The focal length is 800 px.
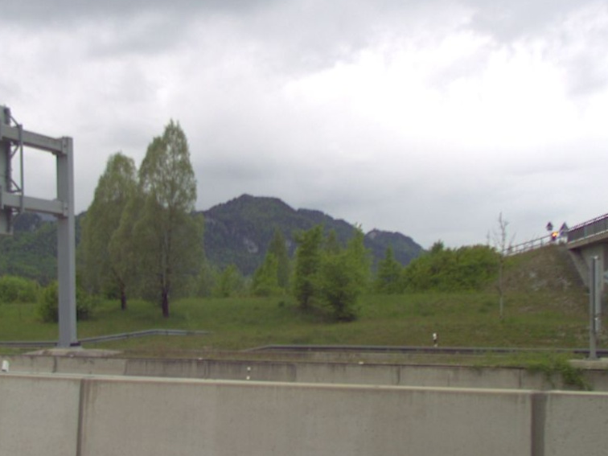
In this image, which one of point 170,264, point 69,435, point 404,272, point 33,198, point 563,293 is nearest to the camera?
point 69,435

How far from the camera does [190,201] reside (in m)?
62.0

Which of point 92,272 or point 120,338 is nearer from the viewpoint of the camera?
point 120,338

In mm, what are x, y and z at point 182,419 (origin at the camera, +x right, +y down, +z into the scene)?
(-861, 1325, 5586)

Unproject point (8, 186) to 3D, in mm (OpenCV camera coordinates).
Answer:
(-11360, -1608, 29920)

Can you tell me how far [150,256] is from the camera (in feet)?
191

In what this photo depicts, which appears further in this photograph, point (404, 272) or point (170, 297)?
point (404, 272)

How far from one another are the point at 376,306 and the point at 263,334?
38.6 feet

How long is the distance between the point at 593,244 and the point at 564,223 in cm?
1605

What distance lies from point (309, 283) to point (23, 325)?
24.9m

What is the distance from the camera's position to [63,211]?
3200cm

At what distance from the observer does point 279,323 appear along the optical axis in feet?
193

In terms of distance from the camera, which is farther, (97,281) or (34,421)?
(97,281)

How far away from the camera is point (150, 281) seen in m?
58.7

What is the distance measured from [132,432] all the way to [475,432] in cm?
257

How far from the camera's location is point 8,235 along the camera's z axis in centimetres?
2988

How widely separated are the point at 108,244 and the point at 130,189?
21.2 ft

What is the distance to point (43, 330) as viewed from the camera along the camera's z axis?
61.3 m

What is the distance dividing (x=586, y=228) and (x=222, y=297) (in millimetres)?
30653

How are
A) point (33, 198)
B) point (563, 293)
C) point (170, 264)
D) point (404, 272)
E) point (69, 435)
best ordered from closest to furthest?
point (69, 435) → point (33, 198) → point (170, 264) → point (563, 293) → point (404, 272)

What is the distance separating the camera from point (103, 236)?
65.0m

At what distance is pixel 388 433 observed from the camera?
478 cm

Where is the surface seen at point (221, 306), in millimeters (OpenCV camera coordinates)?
(-6967, 6411, 67163)
